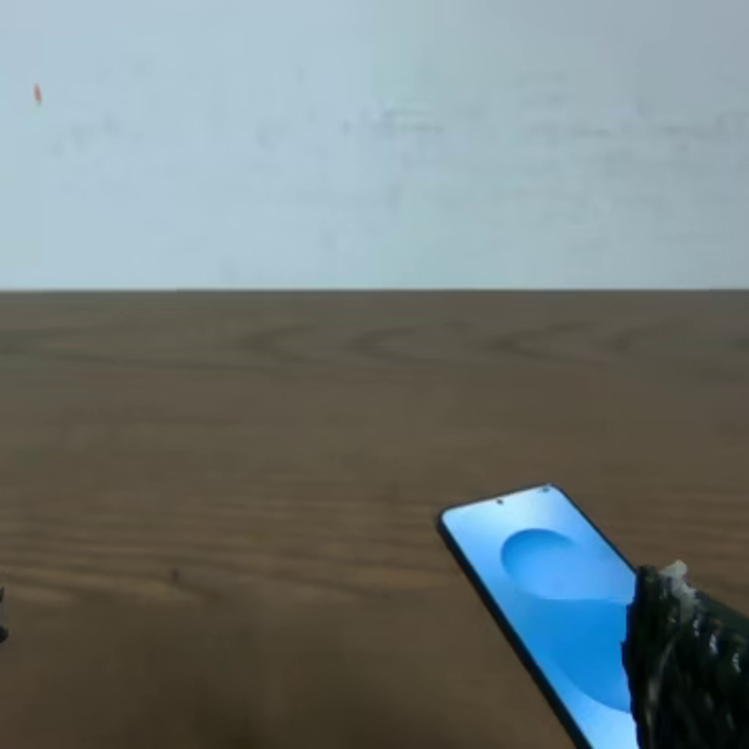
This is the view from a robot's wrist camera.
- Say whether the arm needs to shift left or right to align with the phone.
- Hmm, right.
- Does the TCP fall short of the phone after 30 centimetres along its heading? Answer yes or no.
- no
